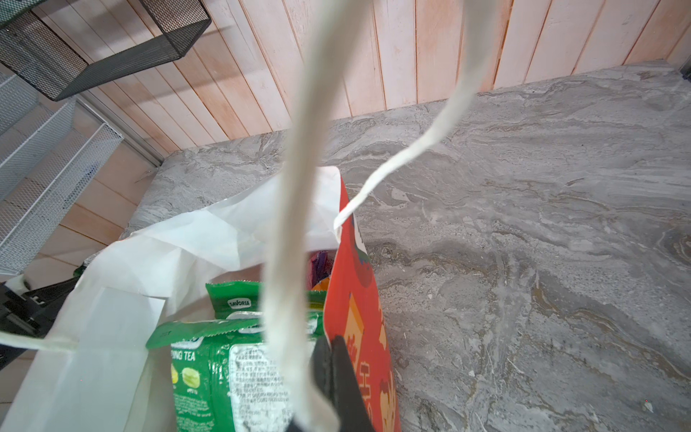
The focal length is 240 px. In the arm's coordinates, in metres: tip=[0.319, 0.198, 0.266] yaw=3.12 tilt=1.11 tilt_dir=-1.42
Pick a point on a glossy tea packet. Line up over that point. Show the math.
Glossy tea packet: pixel (202, 373)
Where the gripper would land: (396, 378)
Error right in the picture ≈ -0.097 m
Error up in the picture ≈ -0.003 m
Picture right, in the arm's axes = (cos(yaw), sin(yaw)) = (cos(3.12), sin(3.12)) = (-1.000, 0.022)
Picture up, in the arm's axes = (-sin(yaw), cos(yaw)) = (-0.022, -1.000)
Move = error right × picture right + error up × picture up = -0.097 × (-1.000, 0.022) + (-0.003) × (-0.022, -1.000) = (0.097, 0.001) m
Goal = tip + move = (0.319, 0.198) + (0.097, 0.001) = (0.416, 0.199) m
Distance to move = √(0.097² + 0.001²) = 0.097 m
Lined up before moving (within 0.02 m)? 0.097 ≥ 0.02, so no
